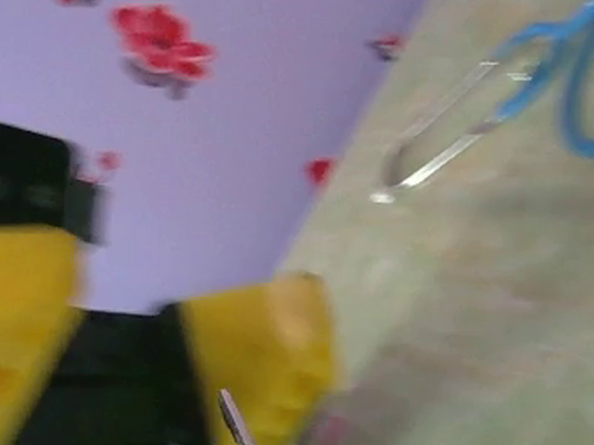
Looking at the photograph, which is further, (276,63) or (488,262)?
(276,63)

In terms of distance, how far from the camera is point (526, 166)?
1.386ft

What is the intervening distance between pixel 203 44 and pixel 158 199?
181mm

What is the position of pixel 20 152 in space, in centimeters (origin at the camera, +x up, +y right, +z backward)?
(2.3, -8.9, -21.7)

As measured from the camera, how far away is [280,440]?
0.208 meters

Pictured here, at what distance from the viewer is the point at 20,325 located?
138mm

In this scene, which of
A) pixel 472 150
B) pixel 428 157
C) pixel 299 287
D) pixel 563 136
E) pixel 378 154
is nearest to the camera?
pixel 299 287

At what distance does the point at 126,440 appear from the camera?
7.75 inches

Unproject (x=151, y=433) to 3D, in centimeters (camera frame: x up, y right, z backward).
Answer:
(-6.4, -4.4, -20.2)

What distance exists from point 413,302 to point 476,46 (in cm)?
25.3

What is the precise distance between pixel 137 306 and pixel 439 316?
0.422 meters

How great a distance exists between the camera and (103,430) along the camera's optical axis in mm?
194

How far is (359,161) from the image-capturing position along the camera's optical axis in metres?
0.684

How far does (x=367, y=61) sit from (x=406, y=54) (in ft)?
0.340

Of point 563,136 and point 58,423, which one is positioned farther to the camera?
point 563,136

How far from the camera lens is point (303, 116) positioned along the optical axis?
801 millimetres

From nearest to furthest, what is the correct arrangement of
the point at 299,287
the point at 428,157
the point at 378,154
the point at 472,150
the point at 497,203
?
the point at 299,287 < the point at 497,203 < the point at 472,150 < the point at 428,157 < the point at 378,154

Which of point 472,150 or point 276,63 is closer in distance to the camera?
point 472,150

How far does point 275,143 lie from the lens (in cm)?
79.1

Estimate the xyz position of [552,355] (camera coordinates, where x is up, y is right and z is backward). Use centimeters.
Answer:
(-6.2, 12.0, -32.0)

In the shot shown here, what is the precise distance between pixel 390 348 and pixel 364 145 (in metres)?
0.295

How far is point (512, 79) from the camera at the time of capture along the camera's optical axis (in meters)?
0.495

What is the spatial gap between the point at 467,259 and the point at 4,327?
13.04 inches
